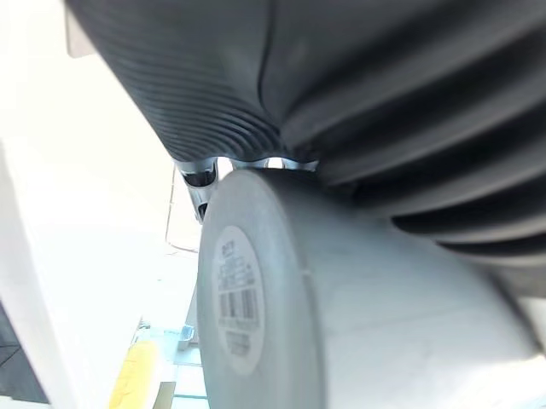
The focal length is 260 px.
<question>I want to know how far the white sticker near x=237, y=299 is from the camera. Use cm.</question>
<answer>about 8.1 cm</answer>
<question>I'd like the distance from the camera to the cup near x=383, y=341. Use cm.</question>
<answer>about 5.5 cm</answer>
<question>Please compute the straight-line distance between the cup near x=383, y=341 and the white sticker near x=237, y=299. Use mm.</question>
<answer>about 44 mm</answer>
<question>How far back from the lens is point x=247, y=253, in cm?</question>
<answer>about 7.5 cm</answer>
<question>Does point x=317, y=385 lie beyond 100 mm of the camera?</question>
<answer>no</answer>
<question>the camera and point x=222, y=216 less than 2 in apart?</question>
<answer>no</answer>
